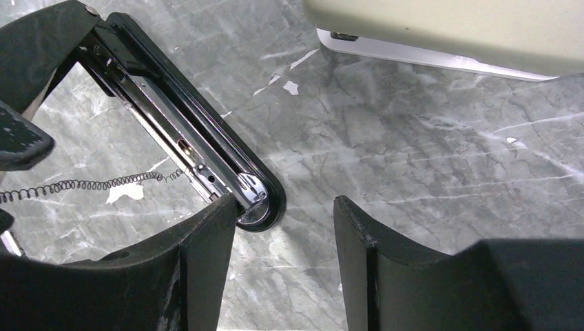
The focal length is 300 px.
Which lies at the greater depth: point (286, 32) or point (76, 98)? Point (76, 98)
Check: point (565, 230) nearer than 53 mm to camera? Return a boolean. False
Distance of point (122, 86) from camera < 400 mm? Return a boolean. True
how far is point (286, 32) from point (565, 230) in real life 160 mm
